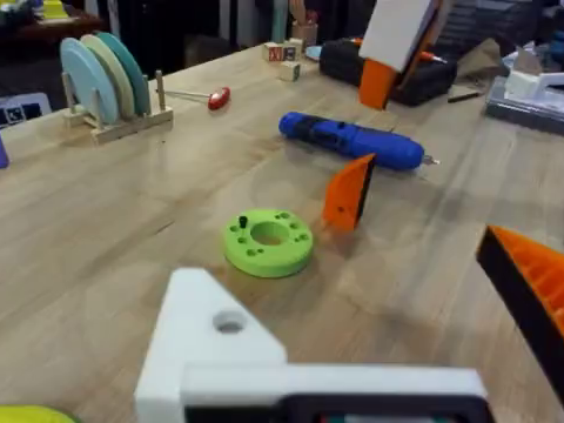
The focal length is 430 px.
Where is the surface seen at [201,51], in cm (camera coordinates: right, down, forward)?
(-51.0, -101.7, 272.9)

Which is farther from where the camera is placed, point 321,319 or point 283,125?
point 283,125

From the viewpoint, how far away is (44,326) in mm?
335

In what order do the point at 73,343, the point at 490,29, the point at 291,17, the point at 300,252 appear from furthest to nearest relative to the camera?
the point at 490,29, the point at 291,17, the point at 300,252, the point at 73,343

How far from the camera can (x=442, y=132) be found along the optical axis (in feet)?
2.33

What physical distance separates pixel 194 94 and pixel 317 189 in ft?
1.11

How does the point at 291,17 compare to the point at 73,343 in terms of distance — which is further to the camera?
the point at 291,17

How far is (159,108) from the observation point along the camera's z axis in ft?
2.23

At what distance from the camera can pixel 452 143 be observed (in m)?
0.68

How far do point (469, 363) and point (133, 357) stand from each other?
264 mm

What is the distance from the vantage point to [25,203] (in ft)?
1.50

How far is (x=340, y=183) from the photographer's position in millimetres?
451

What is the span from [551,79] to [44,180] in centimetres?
84.9

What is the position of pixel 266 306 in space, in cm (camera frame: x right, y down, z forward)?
(-1.4, 8.2, 37.2)

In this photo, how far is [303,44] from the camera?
1.00m

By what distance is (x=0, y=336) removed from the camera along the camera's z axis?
324 mm

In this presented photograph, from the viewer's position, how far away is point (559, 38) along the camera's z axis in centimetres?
121.1

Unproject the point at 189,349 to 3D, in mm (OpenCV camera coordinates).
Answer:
(-25, 37, 115)

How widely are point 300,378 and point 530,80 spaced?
2.778 ft

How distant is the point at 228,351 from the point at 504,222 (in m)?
0.49

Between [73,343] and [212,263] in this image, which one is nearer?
[73,343]

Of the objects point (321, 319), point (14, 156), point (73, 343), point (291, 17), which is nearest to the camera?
point (73, 343)

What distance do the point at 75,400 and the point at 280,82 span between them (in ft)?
2.23
